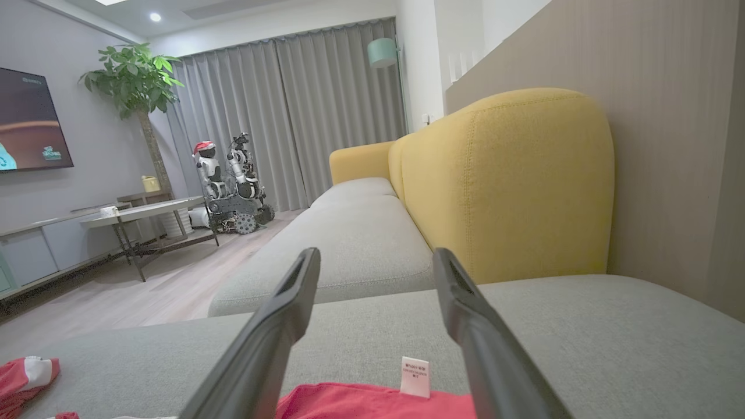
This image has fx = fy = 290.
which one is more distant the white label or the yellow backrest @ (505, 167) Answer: yellow backrest
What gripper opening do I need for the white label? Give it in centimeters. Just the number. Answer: 2.5
